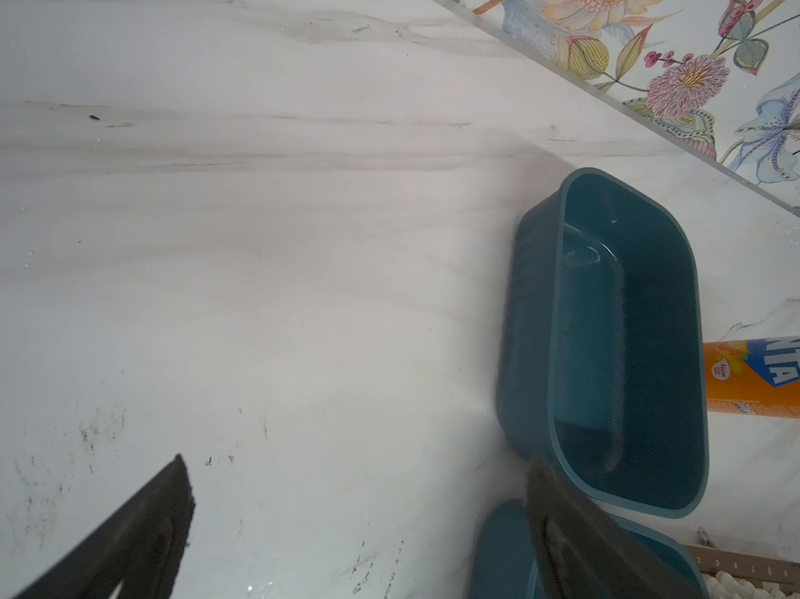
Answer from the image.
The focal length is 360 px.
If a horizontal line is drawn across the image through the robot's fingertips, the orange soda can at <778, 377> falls above it.
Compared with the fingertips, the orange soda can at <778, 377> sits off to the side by 363mm to the right.
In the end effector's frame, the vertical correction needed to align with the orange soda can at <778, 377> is 119mm down.
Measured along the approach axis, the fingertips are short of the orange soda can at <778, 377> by 171mm.
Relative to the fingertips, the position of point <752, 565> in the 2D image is lower.
